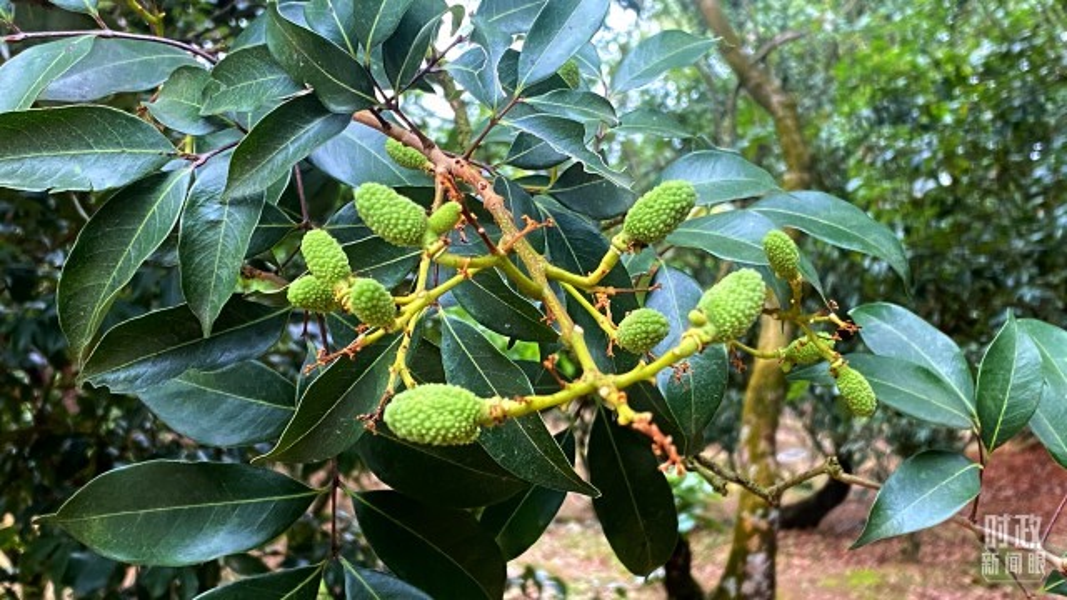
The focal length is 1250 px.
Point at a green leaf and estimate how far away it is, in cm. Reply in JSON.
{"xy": [182, 510], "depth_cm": 44.7}
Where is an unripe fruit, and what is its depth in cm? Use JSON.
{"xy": [435, 415], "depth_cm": 32.6}
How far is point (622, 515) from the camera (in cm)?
52.7
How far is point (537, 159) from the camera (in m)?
0.491
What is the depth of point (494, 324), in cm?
43.7
